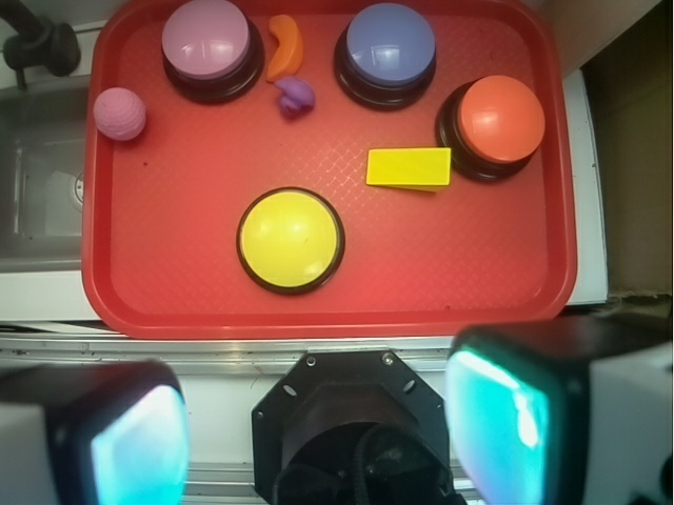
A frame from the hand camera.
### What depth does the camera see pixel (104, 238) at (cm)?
28.4

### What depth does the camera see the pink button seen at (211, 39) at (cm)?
26.2

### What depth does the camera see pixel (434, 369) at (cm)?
28.0

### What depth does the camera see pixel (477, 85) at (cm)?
26.2

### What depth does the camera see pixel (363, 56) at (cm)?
26.3

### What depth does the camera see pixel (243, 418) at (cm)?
28.1

